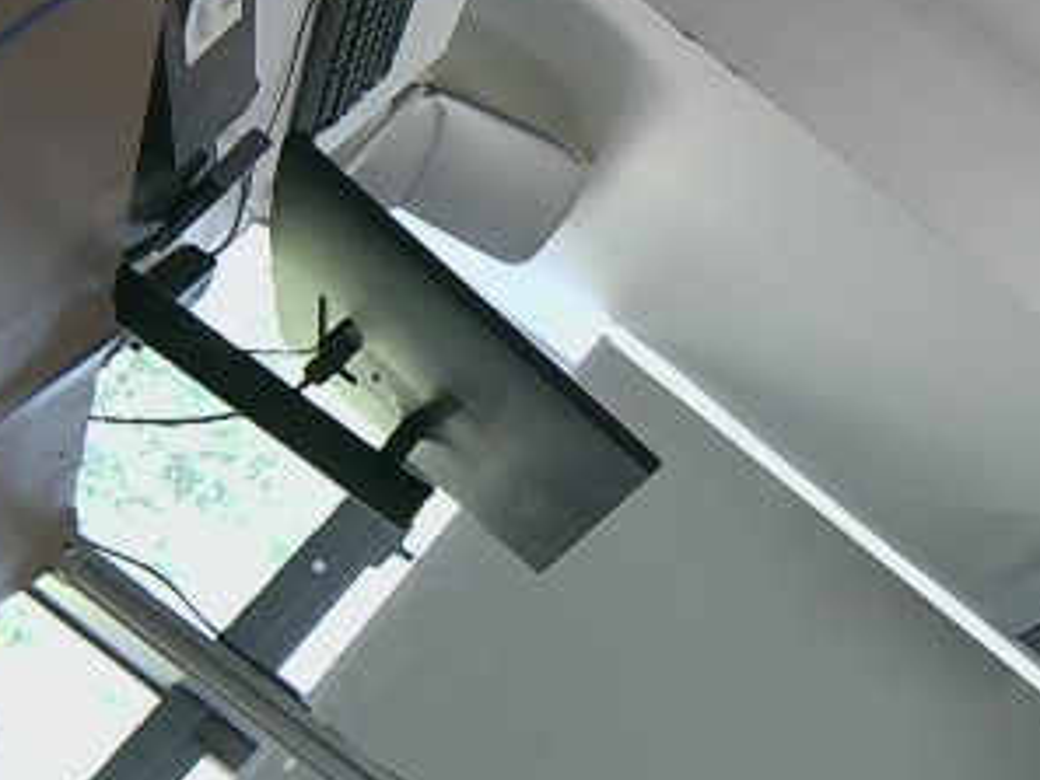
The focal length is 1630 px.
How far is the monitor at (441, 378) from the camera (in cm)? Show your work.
Real size ≈ 31.3 cm
Edge pixels: (270, 226), (599, 520)
Apparent size = √((599 − 270)² + (520 − 226)²) = 441 px
Distance from the camera = focal length × real size ÷ apparent size = 1630 × 31.3 ÷ 441 = 115.7 cm
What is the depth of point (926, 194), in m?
2.42
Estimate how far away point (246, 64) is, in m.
1.09
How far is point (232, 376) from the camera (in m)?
1.23
